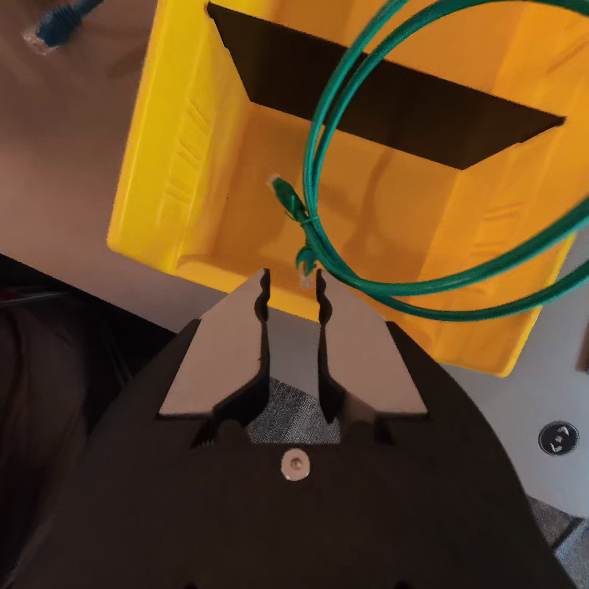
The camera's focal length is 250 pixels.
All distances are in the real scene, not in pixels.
- need distance pixel (434, 397) to pixel (227, 206)
- 210 mm
- Tell me the distance between pixel (527, 244) and pixel (561, 145).
- 91 mm
- Tell me the distance from the camera to pixel (561, 145).
- 128 mm
